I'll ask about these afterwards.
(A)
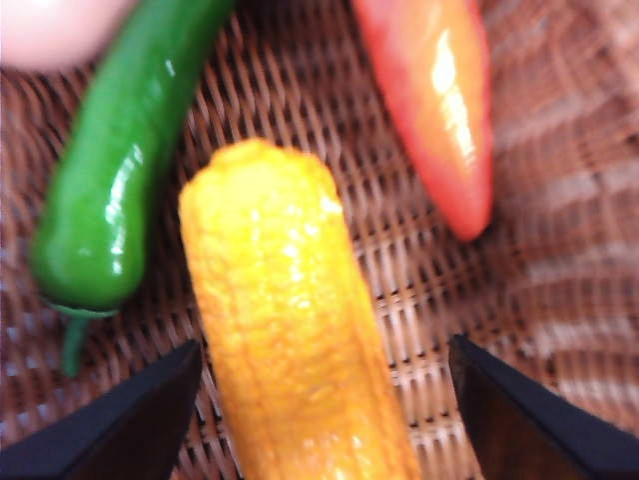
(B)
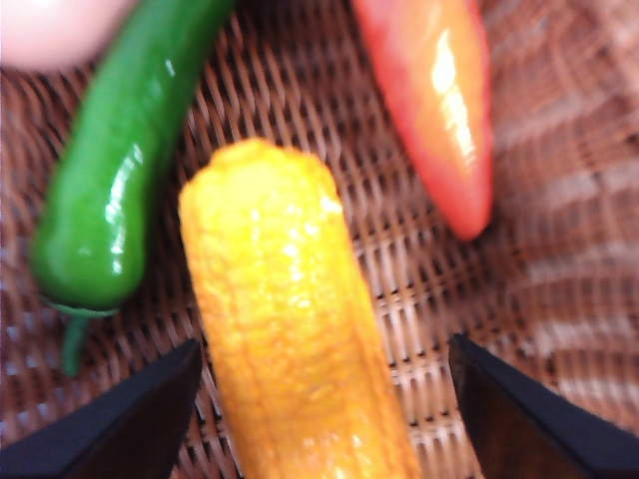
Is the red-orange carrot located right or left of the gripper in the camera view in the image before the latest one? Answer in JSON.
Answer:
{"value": "right"}
